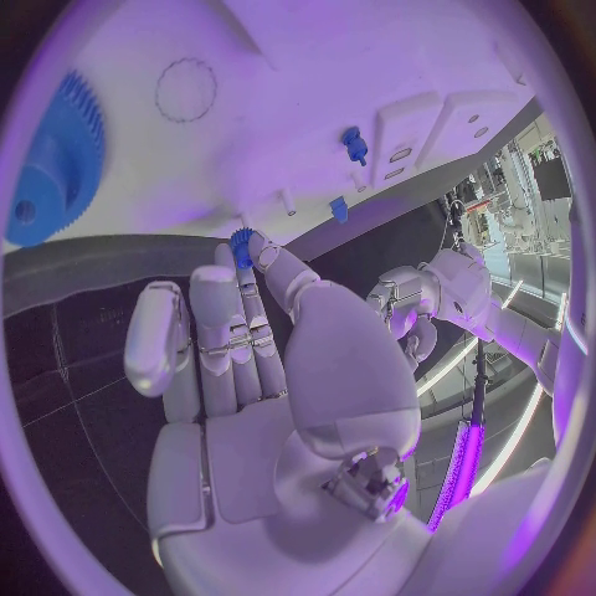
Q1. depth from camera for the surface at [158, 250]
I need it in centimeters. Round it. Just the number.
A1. 14

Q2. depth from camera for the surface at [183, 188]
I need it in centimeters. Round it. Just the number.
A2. 9

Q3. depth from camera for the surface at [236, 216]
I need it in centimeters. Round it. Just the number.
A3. 16

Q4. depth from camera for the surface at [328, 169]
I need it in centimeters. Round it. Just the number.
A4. 14

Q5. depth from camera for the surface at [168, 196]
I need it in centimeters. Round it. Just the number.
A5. 9

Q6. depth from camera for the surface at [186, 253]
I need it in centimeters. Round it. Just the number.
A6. 18

